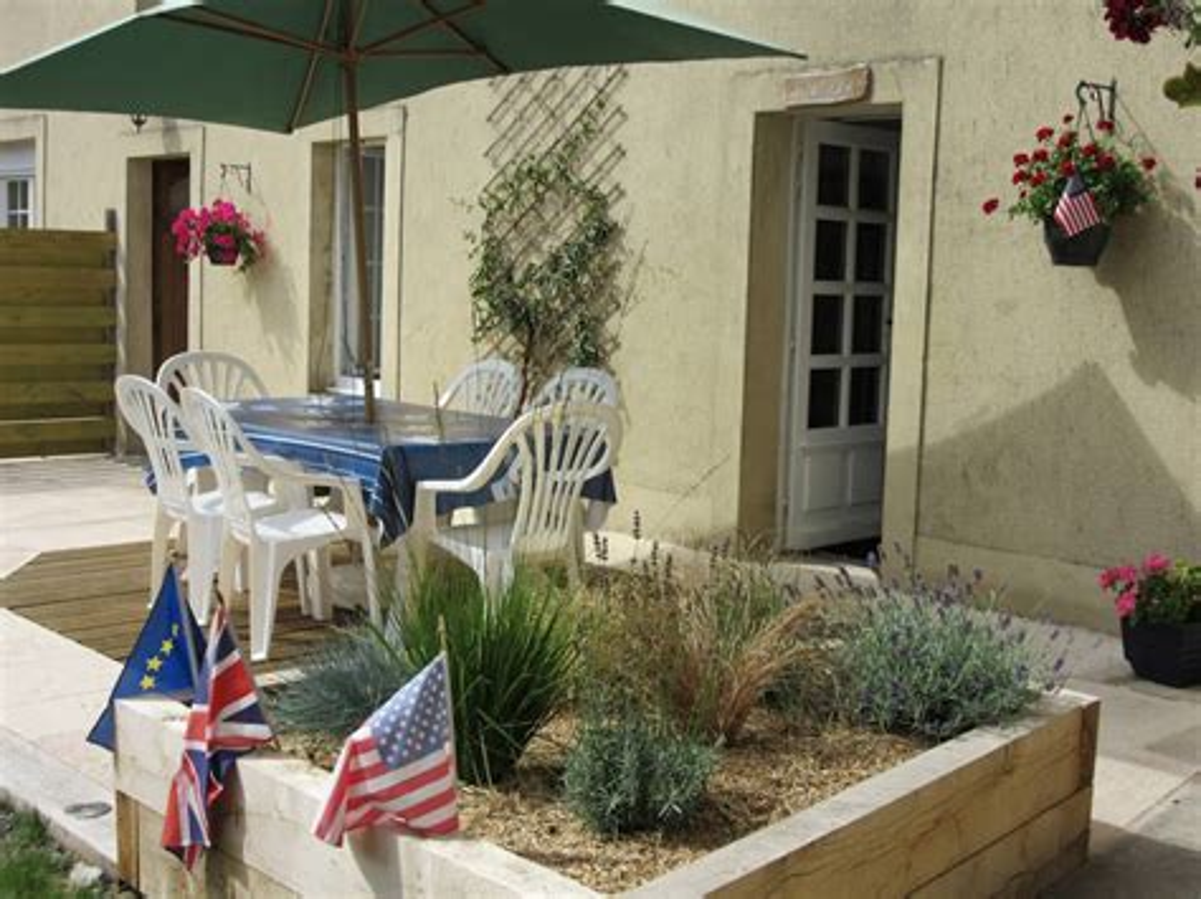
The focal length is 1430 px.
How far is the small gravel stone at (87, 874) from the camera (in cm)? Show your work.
Edges: (68, 873), (103, 873)
Actual span ≈ 8.5 cm
Apparent span = 103 - 68 = 35 px
Distance from the camera = focal length × actual span / apparent span = 1430 × 8.5 / 35 = 347.3 cm
